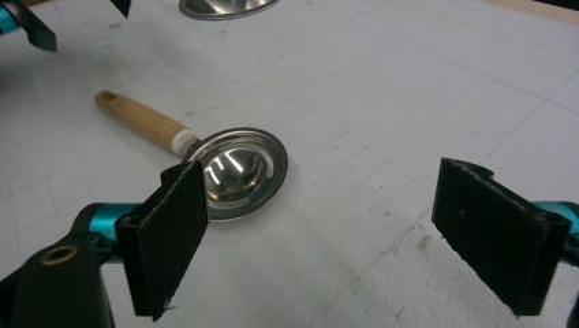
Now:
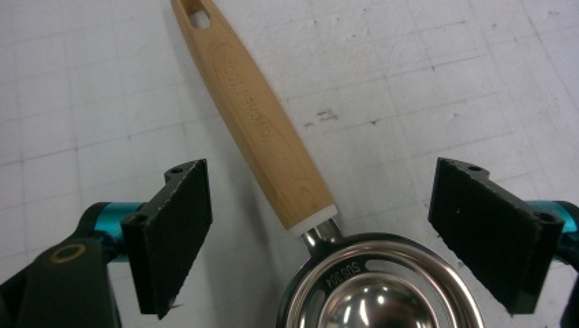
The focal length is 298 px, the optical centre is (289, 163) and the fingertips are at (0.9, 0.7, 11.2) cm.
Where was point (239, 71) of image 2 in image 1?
[134, 105]
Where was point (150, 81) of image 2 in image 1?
[90, 136]
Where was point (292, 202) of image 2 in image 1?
[167, 133]
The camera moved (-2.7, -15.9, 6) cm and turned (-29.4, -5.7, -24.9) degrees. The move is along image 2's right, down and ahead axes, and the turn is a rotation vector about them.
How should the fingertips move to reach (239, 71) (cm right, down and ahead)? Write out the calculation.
Match in image 1: (134, 105)
Lens distortion: small
Corrected for the turn = (134, 105) rotated by (29.4, 5.7, 24.9) degrees = (212, -160)
Parallax in y = -160 - 71 = -231 px
Pixels from centre = -160 - 163 = -323 px
Depth = (focal length · move down - pixels from centre · move ahead) / parallax = (298 · (-15.9) - (-323) · 6) / (-231) = (-4738.2 - (-1938)) / (-231) = -2800.2 / (-231) = 12.1 cm
Right of the camera = (x - centre x) · depth / focal length = (239 - 289) · 12.1 / 298 = -2.0 cm
Down from the camera = (y - centre y) · depth / focal length = (71 - 163) · 12.1 / 298 = -3.7 cm
Offset = (right, down, depth) - fingertips = (-2.0, -3.7, 12.1) - (0.9, 0.7, 11.2) = (-2.9, -4.4, 0.9) cm
Between the fingers? no
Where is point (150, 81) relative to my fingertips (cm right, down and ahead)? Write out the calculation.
Match in image 1: (90, 136)
Lens distortion: small
Corrected for the turn = (90, 136) rotated by (29.4, 5.7, 24.9) degrees = (153, -133)
Parallax in y = -133 - 81 = -214 px
Pixels from centre = -133 - 163 = -296 px
Depth = (focal length · move down - pixels from centre · move ahead) / parallax = (298 · (-15.9) - (-296) · 6) / (-214) = (-4738.2 - (-1776)) / (-214) = -2962.2 / (-214) = 13.8 cm
Right of the camera = (x - centre x) · depth / focal length = (150 - 289) · 13.8 / 298 = -6.4 cm
Down from the camera = (y - centre y) · depth / focal length = (81 - 163) · 13.8 / 298 = -3.8 cm
Offset = (right, down, depth) - fingertips = (-6.4, -3.8, 13.8) - (0.9, 0.7, 11.2) = (-7.3, -4.5, 2.6) cm
Between the fingers? no
